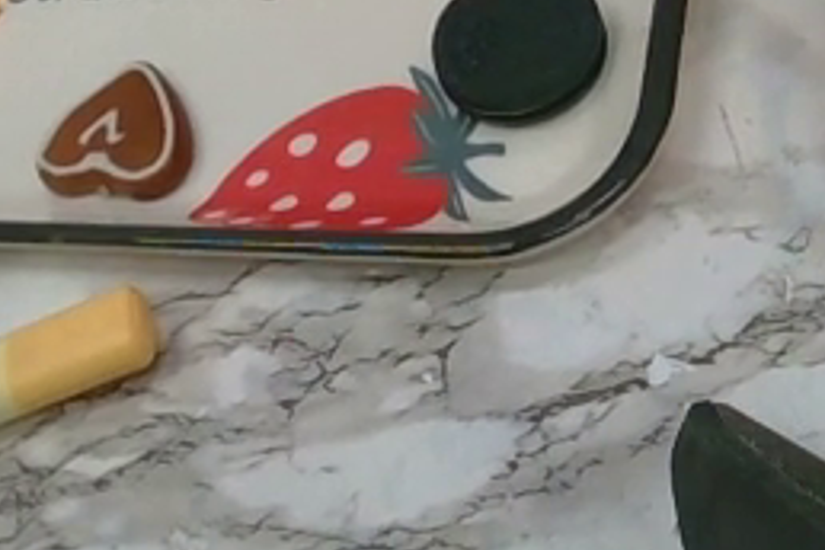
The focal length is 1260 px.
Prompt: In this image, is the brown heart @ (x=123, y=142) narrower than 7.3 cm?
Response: Yes.

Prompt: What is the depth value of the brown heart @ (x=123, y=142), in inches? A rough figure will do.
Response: Roughly 14 in.

